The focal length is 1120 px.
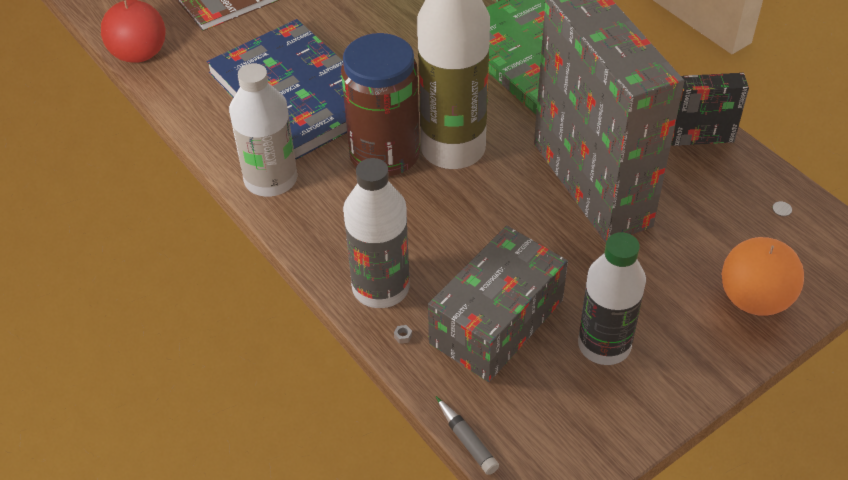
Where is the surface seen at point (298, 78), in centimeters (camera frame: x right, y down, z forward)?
(-15.3, -19.7, 136.1)

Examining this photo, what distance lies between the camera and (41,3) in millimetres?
2998

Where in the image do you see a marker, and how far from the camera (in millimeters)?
[469, 439], 1038 millimeters

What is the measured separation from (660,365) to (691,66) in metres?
1.826

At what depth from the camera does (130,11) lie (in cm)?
136.6

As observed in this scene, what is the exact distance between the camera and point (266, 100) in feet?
3.847

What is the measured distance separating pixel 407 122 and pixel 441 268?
0.166 m

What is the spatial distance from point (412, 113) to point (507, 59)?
212 millimetres

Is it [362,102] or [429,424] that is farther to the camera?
[362,102]

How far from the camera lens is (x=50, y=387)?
86.88 inches

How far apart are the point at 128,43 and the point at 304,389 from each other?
39.13 inches

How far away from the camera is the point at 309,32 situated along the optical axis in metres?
1.417

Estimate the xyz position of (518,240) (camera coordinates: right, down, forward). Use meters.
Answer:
(0.095, 0.001, 1.124)

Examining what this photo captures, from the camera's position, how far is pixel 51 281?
2380 mm

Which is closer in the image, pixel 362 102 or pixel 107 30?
pixel 362 102

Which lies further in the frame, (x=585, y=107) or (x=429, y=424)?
(x=585, y=107)

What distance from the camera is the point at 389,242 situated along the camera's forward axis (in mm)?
1081

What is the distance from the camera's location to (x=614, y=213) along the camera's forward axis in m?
1.170

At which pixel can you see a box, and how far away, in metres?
[710,109], 1.259 metres
